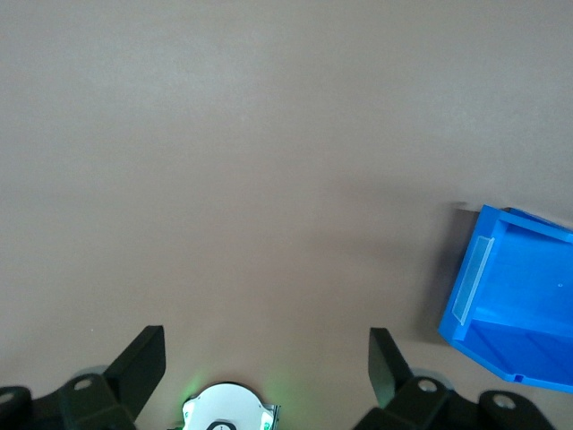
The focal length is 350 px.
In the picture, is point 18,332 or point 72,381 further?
point 18,332

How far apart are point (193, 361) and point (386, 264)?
0.424 meters

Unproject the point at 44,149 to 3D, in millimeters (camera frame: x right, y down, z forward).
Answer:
(-423, -120, 594)

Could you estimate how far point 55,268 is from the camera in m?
0.650

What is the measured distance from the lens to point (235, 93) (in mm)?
561

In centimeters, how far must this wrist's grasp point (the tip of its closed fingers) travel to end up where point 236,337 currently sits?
54.5

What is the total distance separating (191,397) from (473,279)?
593mm

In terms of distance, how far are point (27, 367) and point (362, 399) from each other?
2.271ft

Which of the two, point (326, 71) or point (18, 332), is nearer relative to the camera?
point (326, 71)

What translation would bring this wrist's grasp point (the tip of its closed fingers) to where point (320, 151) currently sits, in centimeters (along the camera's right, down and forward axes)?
(6.2, -17.4, 41.5)

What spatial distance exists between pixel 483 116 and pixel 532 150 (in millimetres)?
103

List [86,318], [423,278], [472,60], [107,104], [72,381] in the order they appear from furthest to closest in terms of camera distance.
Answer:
[86,318] → [423,278] → [107,104] → [472,60] → [72,381]

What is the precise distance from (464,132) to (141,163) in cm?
54.2

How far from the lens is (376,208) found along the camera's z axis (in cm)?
60.0

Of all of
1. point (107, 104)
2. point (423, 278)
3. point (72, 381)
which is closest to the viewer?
point (72, 381)

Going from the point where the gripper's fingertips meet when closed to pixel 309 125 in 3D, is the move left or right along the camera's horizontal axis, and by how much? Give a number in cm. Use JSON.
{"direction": "right", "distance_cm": 4.3}

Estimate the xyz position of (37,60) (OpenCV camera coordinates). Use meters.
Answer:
(-0.409, -0.257, 0.559)

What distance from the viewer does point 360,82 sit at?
54.9 cm

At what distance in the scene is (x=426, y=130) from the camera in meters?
0.564

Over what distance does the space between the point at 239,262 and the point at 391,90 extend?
39.1 cm

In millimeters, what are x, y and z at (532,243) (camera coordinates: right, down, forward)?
(428, 43, 606)

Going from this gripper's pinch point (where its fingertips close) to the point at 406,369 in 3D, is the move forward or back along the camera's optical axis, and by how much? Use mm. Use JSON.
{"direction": "back", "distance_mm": 47}

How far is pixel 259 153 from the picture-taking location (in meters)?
0.584

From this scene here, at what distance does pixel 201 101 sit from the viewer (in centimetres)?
56.6

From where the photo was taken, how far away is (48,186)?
61.1cm

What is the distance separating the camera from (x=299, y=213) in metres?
0.608
